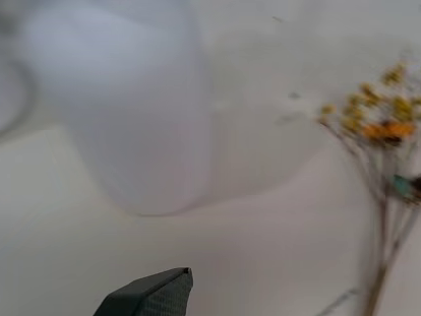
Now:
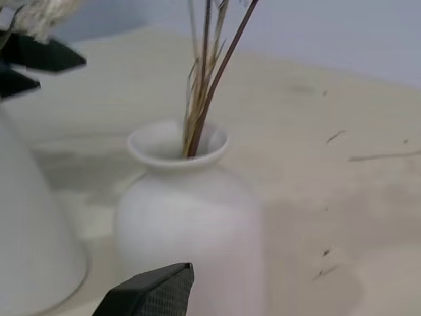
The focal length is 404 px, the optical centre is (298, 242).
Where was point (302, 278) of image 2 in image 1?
[263, 123]
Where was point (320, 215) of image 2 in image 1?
[294, 52]
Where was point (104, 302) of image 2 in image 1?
on the gripper
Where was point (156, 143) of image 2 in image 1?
out of view
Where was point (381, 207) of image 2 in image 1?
[365, 47]
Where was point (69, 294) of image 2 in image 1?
[10, 123]
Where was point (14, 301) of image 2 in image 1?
out of view
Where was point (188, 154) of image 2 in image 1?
out of view
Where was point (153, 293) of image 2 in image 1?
on the gripper
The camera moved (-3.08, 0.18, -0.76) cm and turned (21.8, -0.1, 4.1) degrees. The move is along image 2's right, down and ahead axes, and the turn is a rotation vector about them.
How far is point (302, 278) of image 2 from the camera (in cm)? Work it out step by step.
Same point in image 1: (263, 123)
Lens distortion: small
Without the rotation = (263, 123) rotated by (-21.8, 0.1, -4.1) degrees = (262, 283)
Shift in x = 262 - 302 = -40 px
Pixels from centre = 262 - 298 = -36 px
Depth = (focal length · move right - pixels from centre · move ahead) / shift = (404 · (-3.08) - (-36) · (-0.76)) / (-40) = (-1244.32 - 27.36) / (-40) = -1271.68 / (-40) = 31.8 cm
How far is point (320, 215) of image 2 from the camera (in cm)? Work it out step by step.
Same point in image 1: (294, 52)
Lens distortion: small
Without the rotation = (294, 52) rotated by (-21.8, 0.1, -4.1) degrees = (288, 219)
Shift in x = 288 - 320 = -32 px
Pixels from centre = 288 - 298 = -10 px
Depth = (focal length · move right - pixels from centre · move ahead) / shift = (404 · (-3.08) - (-10) · (-0.76)) / (-32) = (-1244.32 - 7.6) / (-32) = -1251.92 / (-32) = 39.1 cm
